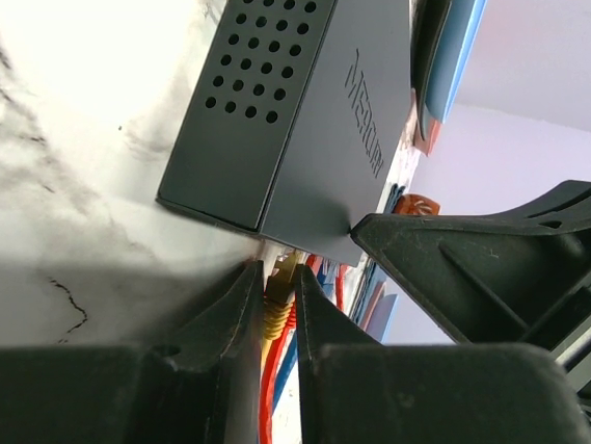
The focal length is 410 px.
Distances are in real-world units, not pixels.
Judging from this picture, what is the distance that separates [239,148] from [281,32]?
2.6cm

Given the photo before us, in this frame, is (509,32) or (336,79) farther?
(509,32)

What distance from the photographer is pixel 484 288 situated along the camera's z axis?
0.557ft

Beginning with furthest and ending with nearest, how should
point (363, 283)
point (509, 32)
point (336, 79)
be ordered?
point (509, 32), point (363, 283), point (336, 79)

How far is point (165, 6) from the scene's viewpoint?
0.075 meters

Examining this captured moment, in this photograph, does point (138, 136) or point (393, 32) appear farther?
point (393, 32)

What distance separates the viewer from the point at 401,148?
0.468 m

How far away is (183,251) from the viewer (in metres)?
0.105

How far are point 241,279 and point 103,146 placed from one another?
6.1 cm

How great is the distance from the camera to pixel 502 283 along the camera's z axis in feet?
0.562

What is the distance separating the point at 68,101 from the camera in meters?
0.062

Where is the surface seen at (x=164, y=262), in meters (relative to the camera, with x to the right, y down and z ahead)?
(-0.032, 0.010, 0.099)

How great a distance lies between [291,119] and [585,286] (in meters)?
0.152

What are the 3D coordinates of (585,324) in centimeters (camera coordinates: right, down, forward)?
(11.2, 4.0, 15.4)

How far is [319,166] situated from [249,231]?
1.20 inches

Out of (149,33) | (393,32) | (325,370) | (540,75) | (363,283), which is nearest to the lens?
(325,370)

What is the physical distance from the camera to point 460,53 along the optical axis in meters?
0.315

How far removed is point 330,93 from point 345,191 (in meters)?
0.050

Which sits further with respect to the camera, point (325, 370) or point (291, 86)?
point (291, 86)

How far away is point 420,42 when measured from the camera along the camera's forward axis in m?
0.330

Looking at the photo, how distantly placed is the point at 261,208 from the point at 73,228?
33 millimetres

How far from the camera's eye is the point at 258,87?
0.085 m

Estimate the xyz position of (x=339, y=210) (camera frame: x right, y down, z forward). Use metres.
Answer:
(0.015, -0.004, 0.140)
